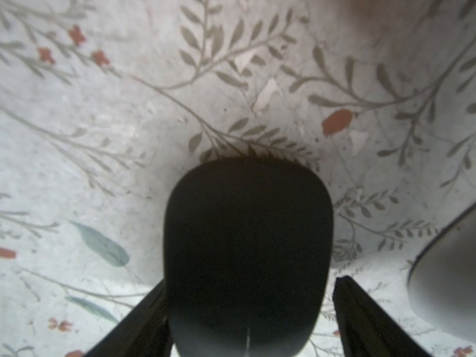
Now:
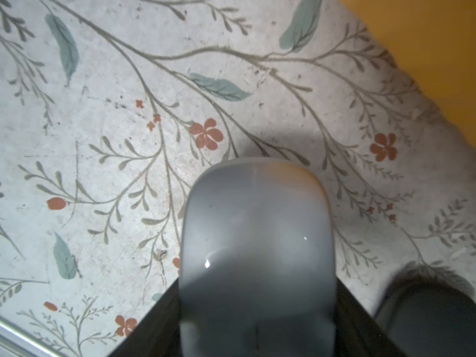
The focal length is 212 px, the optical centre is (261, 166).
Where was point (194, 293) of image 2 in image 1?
moved
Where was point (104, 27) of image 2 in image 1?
out of view
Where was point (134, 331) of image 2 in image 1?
on the gripper
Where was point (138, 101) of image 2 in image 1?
out of view
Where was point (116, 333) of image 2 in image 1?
out of view
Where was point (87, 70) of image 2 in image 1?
out of view
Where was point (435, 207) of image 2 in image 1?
[170, 6]
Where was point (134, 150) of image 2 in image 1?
out of view
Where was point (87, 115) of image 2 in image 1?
out of view
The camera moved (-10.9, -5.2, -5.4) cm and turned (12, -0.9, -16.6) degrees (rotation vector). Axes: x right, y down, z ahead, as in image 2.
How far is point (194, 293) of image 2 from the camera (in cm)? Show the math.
Same point in image 1: it moved, so can't triangulate
Estimated depth ~ 7.0 cm
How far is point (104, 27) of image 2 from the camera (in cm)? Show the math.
Same point in image 1: out of view, so can't triangulate
Estimated depth ~ 9.6 cm
